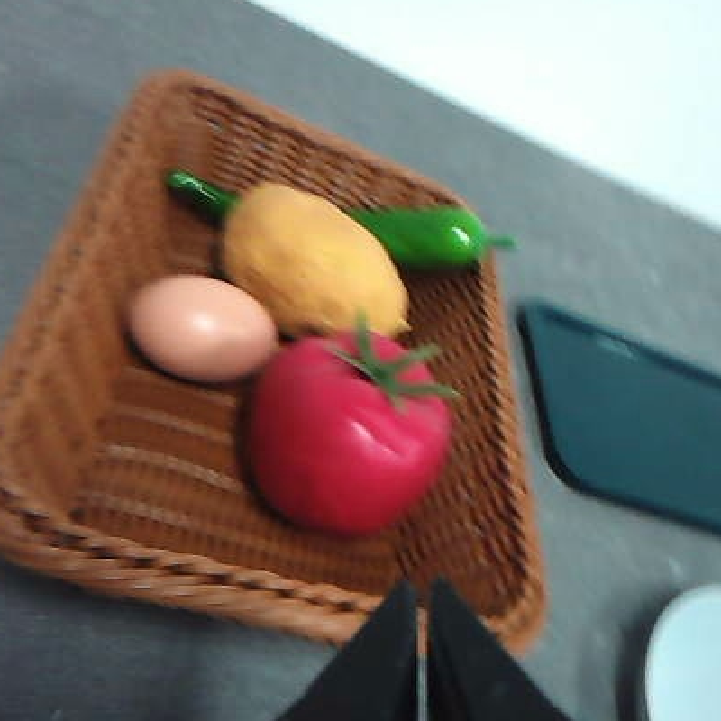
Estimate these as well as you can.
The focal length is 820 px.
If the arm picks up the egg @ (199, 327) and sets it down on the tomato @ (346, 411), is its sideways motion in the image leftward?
no

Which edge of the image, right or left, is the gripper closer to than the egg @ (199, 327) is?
right

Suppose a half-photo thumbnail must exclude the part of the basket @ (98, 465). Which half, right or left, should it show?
right

